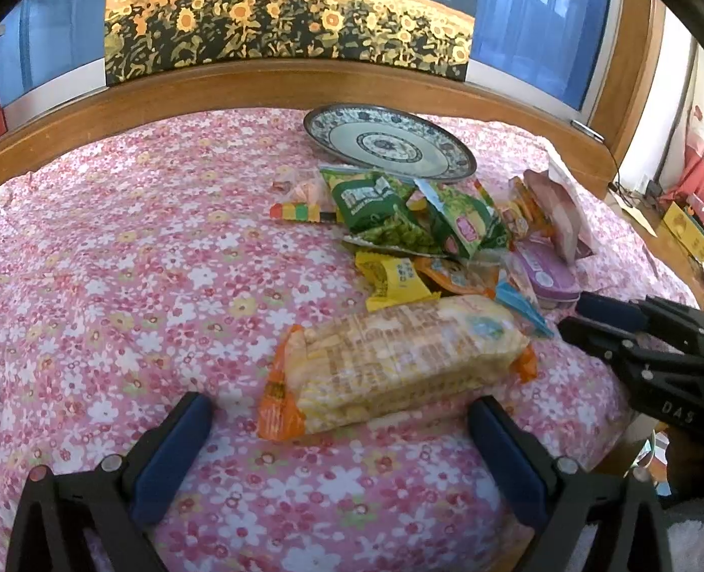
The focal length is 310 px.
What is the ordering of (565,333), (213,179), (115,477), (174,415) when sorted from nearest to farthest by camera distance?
(115,477), (174,415), (565,333), (213,179)

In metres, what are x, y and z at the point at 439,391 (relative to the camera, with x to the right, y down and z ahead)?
(0.029, 0.034, 0.094)

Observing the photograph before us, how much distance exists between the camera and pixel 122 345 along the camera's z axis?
0.102m

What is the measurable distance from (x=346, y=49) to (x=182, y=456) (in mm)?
426

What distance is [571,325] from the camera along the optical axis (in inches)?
5.80

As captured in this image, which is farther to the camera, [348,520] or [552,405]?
[552,405]

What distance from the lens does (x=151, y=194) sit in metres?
0.186

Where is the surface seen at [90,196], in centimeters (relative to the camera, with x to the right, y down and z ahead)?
(-21.8, -8.1, 18.2)

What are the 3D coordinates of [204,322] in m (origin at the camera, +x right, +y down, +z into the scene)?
(-0.063, 0.015, 0.120)

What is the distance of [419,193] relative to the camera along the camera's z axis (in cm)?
16.9

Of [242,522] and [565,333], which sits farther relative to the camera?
[565,333]

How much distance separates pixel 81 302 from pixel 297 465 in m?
0.132

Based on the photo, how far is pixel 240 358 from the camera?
111mm

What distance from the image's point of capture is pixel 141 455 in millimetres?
59

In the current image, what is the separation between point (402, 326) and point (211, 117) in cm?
29.8

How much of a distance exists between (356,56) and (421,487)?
0.431 metres

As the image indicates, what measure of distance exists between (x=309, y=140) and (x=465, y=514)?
1.025 feet

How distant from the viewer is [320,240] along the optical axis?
0.169 m

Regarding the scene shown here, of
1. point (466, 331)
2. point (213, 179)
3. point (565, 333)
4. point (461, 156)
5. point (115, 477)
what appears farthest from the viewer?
point (461, 156)

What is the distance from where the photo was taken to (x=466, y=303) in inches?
4.57

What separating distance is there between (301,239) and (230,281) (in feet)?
0.154

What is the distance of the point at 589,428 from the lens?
8.9cm

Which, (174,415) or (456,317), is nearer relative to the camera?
(174,415)
